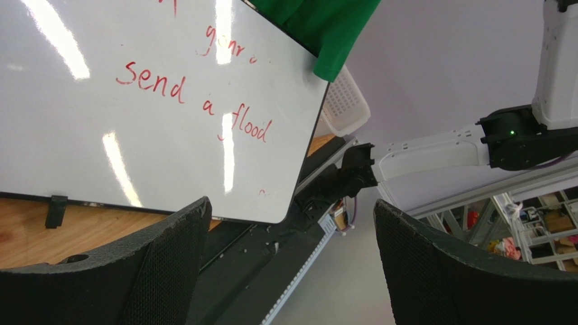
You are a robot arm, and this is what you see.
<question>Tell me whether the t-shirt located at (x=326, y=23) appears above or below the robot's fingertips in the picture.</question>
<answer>Above.</answer>
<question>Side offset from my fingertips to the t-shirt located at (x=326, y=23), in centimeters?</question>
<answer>5.0 cm right.</answer>
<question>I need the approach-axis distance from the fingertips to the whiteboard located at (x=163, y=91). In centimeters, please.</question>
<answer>20.3 cm.</answer>
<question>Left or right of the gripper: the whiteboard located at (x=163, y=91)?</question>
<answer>Left.</answer>
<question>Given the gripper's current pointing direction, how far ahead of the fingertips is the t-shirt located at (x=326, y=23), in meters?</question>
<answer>0.391 m.</answer>
